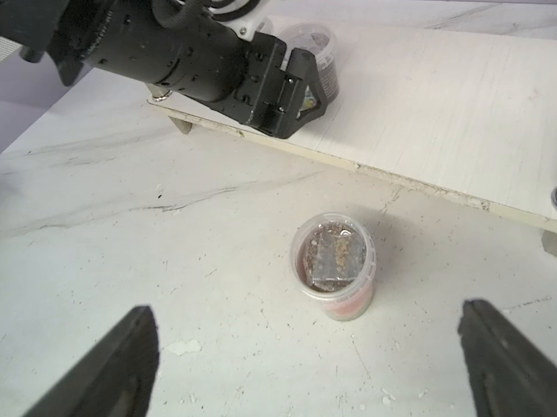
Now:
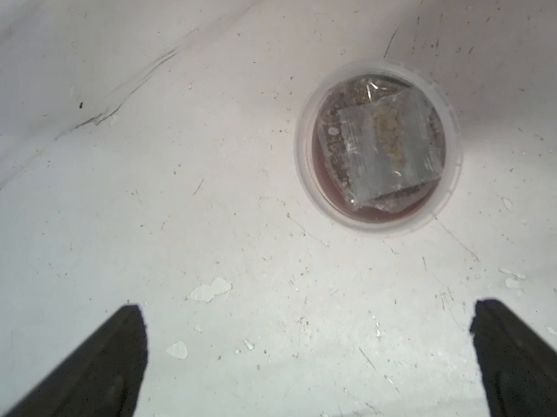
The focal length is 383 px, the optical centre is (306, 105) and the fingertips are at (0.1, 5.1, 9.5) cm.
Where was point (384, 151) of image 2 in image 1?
[335, 260]
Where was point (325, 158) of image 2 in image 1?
[304, 254]
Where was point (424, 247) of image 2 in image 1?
[339, 359]
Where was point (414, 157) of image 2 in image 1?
[349, 268]
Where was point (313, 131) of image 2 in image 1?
[301, 246]
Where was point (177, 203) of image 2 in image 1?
[191, 278]
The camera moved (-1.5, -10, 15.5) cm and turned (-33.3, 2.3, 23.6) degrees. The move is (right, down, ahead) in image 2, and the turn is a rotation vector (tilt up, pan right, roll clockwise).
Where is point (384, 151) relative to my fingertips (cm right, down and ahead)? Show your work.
Match in image 1: (335, 260)
Lens distortion: small, but non-square pixels can throw off triangulation
Estimated depth: about 15.9 cm
Right of the camera = (x - centre x) * depth / focal length = (384 - 306) * 15.9 / 383 = 3.2 cm
Down from the camera = (y - centre y) * depth / focal length = (151 - 105) * 15.9 / 383 = 1.9 cm
Offset = (right, down, depth) - fingertips = (3.2, 1.9, 15.9) - (0.1, 5.1, 9.5) = (3.1, -3.2, 6.4) cm
Between the fingers? no
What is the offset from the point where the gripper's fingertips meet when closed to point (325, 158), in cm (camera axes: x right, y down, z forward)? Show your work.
Match in image 1: (304, 254)
Lens distortion: small, but non-square pixels can throw off triangulation
Estimated depth: about 16.8 cm
Right of the camera = (x - centre x) * depth / focal length = (325 - 306) * 16.8 / 383 = 0.8 cm
Down from the camera = (y - centre y) * depth / focal length = (158 - 105) * 16.8 / 383 = 2.3 cm
Offset = (right, down, depth) - fingertips = (0.8, 2.3, 16.8) - (0.1, 5.1, 9.5) = (0.7, -2.8, 7.3) cm
Between the fingers? no
